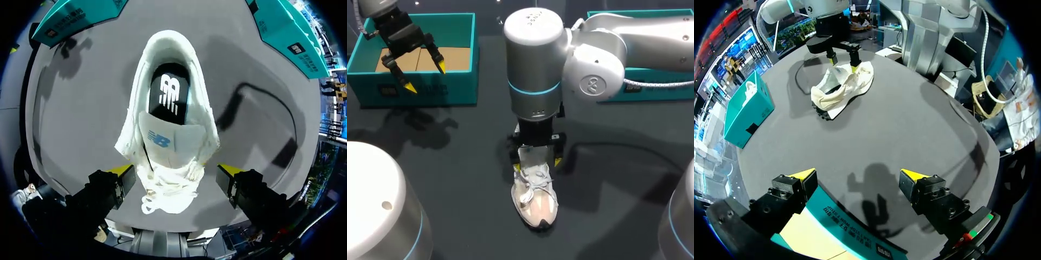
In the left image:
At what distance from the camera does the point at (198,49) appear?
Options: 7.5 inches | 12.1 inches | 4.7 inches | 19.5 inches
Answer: 7.5 inches
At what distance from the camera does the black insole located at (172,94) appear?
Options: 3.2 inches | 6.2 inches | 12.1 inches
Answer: 6.2 inches
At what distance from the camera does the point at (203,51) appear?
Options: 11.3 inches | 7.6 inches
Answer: 7.6 inches
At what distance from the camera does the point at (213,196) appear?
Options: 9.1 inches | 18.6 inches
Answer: 9.1 inches
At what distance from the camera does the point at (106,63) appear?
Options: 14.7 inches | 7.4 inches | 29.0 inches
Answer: 7.4 inches
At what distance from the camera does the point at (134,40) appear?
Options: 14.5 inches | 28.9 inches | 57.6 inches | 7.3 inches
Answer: 7.3 inches
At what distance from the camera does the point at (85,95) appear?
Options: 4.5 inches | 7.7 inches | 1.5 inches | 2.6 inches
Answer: 7.7 inches
